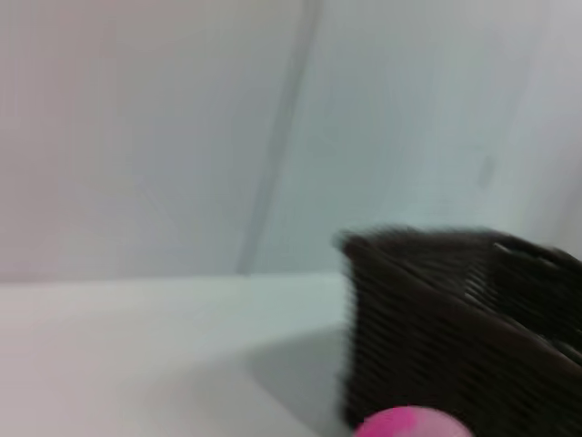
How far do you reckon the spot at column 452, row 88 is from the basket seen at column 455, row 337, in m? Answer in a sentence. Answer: Taking depth into account, the spot at column 452, row 88 and the basket seen at column 455, row 337 are 0.414 metres apart.
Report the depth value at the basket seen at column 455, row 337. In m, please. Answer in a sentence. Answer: Relative to the camera, the basket seen at column 455, row 337 sits at a depth of 0.354 metres.
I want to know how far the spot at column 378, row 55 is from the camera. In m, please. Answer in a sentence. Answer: Measured from the camera, the spot at column 378, row 55 is 0.593 metres away.
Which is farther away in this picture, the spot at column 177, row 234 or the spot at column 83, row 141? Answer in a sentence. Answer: Between the spot at column 177, row 234 and the spot at column 83, row 141, the object deeper in the scene is the spot at column 177, row 234.
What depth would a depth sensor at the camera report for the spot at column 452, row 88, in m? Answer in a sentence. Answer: The estimated depth of the spot at column 452, row 88 from the camera is 0.681 metres.
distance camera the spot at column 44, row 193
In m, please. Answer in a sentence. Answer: The spot at column 44, row 193 lies at roughly 0.451 metres from the camera.
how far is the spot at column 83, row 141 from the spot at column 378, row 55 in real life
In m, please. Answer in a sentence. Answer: The distance separating the spot at column 378, row 55 and the spot at column 83, row 141 is roughly 0.319 metres.
